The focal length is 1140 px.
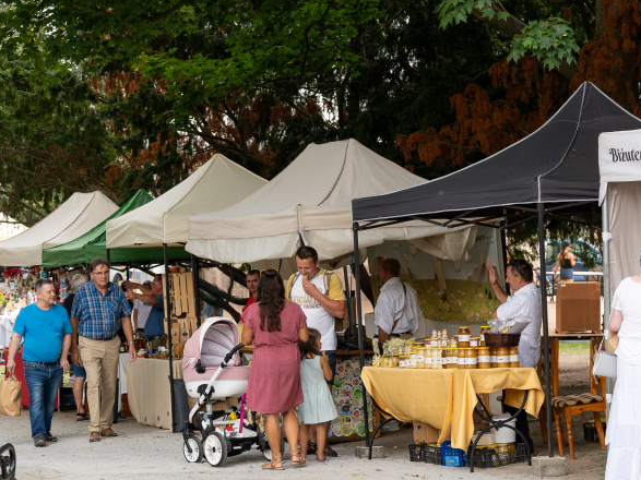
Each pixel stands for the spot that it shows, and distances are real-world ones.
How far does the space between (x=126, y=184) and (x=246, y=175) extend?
7.31 m

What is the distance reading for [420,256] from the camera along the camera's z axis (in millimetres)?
14743

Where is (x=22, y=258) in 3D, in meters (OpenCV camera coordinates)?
(-4.40, 0.27, 17.14)

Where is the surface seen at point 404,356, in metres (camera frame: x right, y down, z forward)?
(0.75, 1.03, 10.14)

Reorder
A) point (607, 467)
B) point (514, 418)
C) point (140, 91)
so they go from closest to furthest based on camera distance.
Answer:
point (607, 467) < point (514, 418) < point (140, 91)

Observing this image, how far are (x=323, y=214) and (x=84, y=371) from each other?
4.83 metres

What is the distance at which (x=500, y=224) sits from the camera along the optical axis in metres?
13.2

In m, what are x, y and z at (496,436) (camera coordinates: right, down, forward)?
(1.53, 1.72, 9.89)

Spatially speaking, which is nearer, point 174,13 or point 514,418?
point 514,418

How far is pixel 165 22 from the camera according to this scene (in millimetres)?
16815

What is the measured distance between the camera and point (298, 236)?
1158cm

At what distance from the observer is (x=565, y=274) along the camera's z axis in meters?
28.8

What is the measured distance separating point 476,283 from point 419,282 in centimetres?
75

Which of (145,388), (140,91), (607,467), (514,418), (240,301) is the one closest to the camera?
(607,467)

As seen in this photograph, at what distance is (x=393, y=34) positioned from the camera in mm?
18046

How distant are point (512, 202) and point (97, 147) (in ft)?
56.1

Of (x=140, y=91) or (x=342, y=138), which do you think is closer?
(x=342, y=138)

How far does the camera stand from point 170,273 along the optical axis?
14.6 m

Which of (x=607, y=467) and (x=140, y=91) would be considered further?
(x=140, y=91)

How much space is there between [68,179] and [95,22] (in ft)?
36.7

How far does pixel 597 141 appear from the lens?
9.51 meters

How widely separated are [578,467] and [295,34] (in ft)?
33.0

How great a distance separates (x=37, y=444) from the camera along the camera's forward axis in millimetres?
12346
